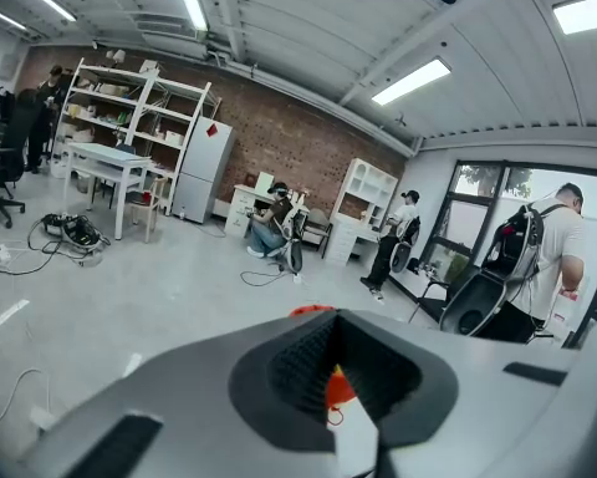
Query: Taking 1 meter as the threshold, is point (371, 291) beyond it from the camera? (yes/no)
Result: yes
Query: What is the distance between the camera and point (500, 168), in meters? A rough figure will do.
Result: Point (500, 168) sits about 1.6 meters away.
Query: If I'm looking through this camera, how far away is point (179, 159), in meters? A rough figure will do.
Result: I'd say 2.3 meters.
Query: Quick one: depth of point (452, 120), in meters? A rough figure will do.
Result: That's 1.8 meters.
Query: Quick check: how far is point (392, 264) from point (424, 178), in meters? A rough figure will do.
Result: 1.8 meters
